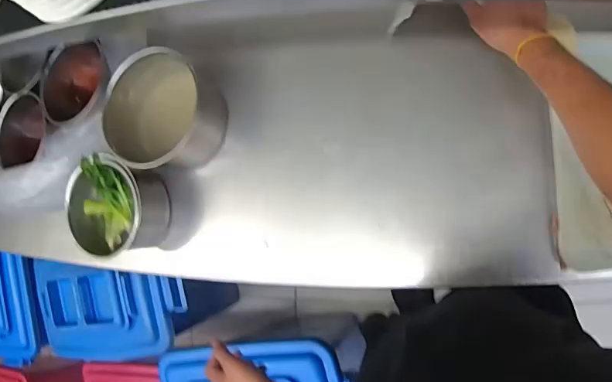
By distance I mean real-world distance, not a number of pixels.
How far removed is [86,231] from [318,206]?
39.2cm

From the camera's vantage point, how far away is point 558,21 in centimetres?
56.1

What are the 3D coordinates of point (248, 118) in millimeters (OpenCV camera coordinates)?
(-92, -113, 746)

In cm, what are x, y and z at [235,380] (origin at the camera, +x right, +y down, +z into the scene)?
(-10.4, 26.3, 62.3)

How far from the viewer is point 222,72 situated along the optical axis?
2.485 ft

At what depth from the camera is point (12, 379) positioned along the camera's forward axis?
139.3cm

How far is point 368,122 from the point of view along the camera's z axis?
0.686m

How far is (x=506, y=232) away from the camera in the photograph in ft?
2.034

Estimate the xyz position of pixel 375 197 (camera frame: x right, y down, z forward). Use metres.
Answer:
(0.100, 0.010, 0.679)

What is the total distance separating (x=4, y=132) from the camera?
0.767 m

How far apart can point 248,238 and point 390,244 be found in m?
0.216

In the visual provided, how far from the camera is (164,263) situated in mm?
762

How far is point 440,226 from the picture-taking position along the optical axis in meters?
0.646

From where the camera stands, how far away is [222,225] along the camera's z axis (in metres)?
0.747
